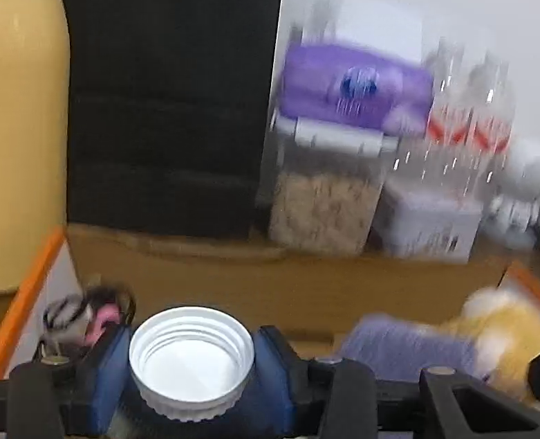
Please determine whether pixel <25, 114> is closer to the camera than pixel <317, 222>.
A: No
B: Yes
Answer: B
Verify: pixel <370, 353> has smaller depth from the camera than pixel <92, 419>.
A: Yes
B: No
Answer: B
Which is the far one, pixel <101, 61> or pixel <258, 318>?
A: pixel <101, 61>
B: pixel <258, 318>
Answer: A
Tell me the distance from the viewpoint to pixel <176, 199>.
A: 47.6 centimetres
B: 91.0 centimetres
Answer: A
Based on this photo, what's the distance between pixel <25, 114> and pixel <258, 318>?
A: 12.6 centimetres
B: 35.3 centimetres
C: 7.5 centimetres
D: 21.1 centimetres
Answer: D
